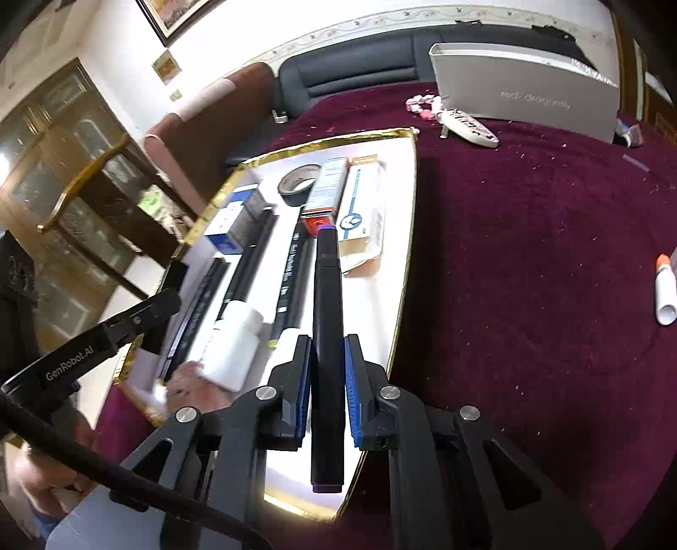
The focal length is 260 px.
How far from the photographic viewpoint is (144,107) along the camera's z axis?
1723 mm

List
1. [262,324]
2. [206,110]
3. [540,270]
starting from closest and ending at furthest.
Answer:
[540,270]
[262,324]
[206,110]

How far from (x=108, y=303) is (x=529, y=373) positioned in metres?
3.19

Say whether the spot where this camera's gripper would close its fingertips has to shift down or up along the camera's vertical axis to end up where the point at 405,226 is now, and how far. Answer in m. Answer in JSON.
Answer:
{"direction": "up", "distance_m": 0.080}

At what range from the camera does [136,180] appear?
7.434ft

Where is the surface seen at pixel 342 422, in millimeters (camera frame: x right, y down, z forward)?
(7, 57, 94)

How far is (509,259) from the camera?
154mm

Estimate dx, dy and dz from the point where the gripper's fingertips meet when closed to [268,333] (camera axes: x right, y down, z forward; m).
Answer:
(-0.044, 0.005, 0.065)

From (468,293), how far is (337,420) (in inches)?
4.67

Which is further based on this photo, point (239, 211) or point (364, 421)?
point (239, 211)

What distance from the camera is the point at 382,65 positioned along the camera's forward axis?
0.92 meters

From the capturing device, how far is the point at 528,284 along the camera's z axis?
0.456 ft

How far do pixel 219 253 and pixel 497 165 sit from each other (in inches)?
12.56

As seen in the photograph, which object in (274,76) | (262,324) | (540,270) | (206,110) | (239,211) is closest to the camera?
(540,270)

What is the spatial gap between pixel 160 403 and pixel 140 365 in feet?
0.14

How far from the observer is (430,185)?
0.22m

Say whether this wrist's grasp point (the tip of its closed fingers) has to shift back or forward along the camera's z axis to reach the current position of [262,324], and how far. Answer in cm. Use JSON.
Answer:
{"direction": "forward", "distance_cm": 7.1}

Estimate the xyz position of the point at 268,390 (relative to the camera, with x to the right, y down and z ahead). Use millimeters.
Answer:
(-19, 37, 80)

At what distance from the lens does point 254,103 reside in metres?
1.24

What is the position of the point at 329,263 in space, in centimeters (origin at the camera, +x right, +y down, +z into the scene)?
(0.2, -0.8, 14.2)

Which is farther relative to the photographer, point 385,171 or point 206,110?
point 206,110

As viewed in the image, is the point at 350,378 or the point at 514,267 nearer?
the point at 350,378

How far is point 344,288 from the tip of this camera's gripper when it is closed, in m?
0.07

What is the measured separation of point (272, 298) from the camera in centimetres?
21.3

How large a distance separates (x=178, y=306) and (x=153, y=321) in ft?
0.08

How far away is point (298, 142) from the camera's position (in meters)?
0.39

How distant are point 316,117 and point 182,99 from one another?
2.13 metres
